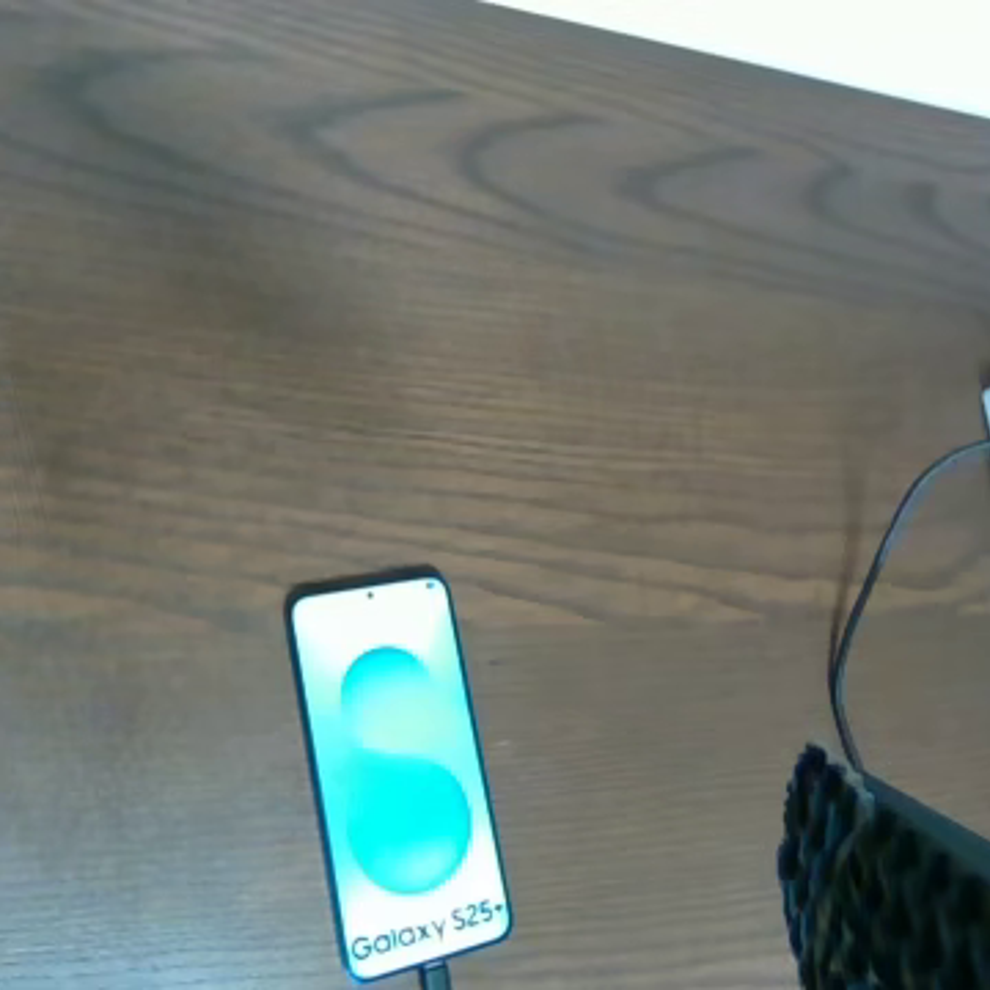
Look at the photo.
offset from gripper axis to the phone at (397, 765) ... right: 1 centimetre, down: 20 centimetres
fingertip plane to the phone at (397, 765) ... 22 centimetres
